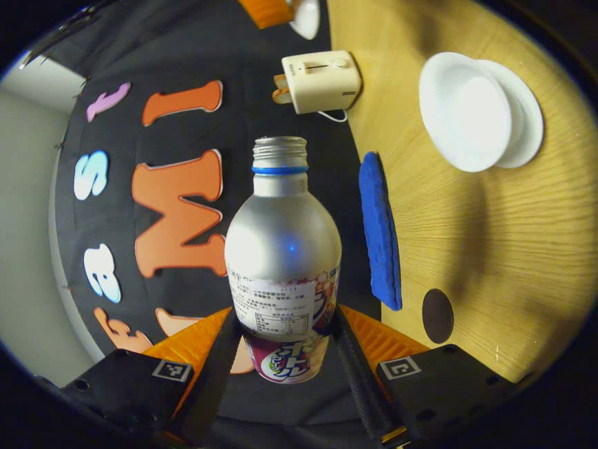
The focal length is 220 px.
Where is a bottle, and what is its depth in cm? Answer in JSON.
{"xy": [283, 254], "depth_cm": 9.1}
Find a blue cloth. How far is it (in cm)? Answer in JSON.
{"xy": [380, 235], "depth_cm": 36.6}
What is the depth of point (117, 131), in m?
0.57
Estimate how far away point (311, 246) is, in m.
0.09
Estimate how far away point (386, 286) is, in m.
0.36
